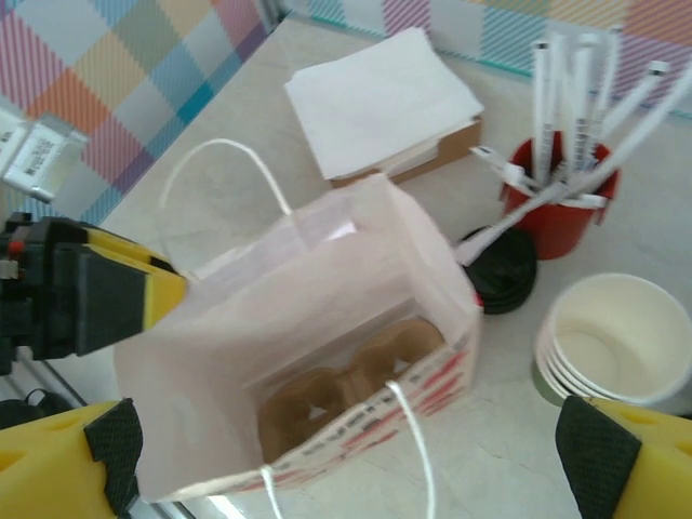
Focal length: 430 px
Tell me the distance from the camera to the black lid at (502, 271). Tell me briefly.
Looks like 455 mm.
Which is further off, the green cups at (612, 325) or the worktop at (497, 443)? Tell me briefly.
That would be the worktop.
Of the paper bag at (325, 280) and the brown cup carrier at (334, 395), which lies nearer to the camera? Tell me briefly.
The paper bag, it seems.
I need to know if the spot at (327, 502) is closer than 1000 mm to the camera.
yes
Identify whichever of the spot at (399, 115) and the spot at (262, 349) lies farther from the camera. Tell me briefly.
The more distant is the spot at (399, 115).
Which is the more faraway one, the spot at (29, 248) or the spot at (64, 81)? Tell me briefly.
My answer is the spot at (64, 81).
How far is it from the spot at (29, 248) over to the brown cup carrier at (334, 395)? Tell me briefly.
Looks like 326 mm.
